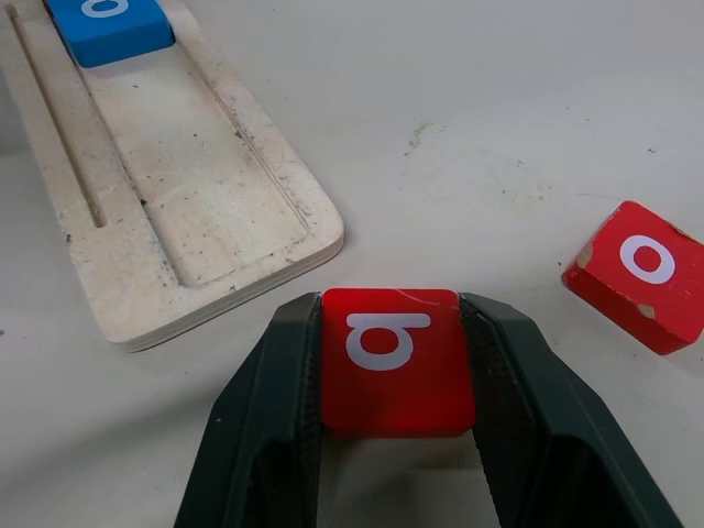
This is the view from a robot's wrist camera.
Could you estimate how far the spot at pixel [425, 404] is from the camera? 8.4 centimetres.
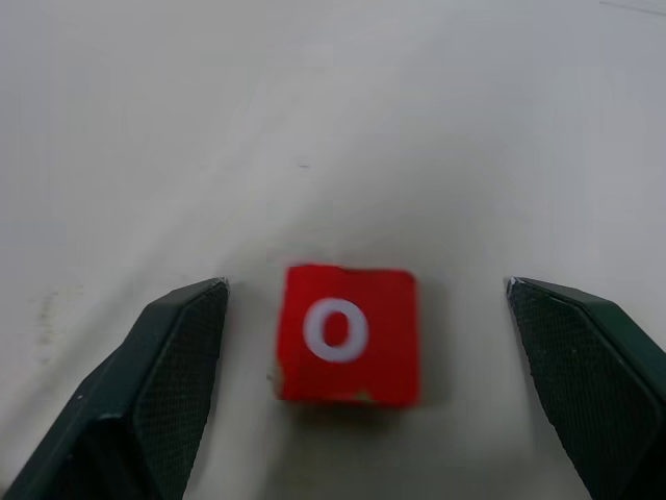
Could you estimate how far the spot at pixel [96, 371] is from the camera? 6.4 centimetres.
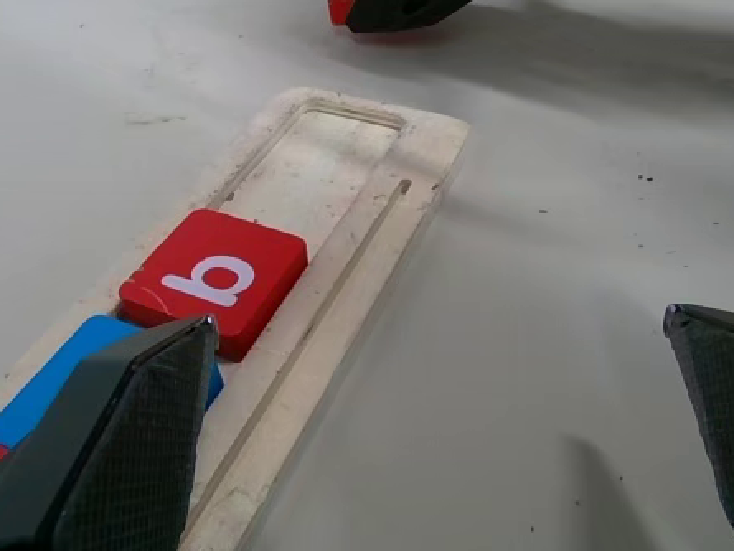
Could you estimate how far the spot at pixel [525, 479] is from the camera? 11.5 centimetres.
